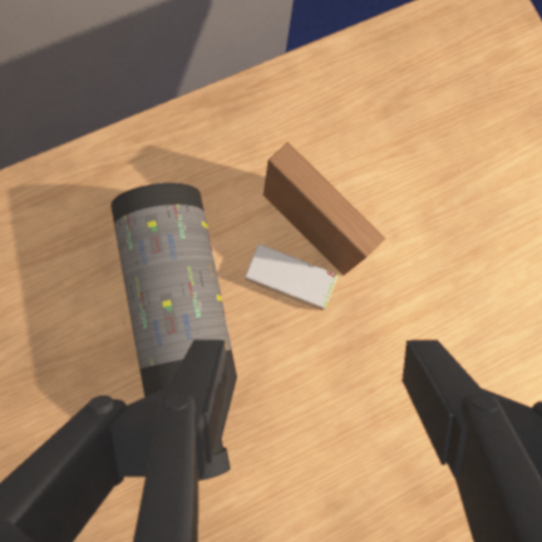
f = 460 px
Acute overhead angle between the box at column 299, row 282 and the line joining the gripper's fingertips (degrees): 21
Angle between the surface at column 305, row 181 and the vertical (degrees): 90
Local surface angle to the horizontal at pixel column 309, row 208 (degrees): 89
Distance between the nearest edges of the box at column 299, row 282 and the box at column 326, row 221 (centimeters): 0.6
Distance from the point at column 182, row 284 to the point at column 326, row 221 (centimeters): 10.0
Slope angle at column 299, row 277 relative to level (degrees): 0
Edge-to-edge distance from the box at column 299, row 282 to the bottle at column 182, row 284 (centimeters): 2.2
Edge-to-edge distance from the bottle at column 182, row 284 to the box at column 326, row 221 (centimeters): 4.6
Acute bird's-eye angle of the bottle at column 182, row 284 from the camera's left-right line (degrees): 78
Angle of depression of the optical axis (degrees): 79
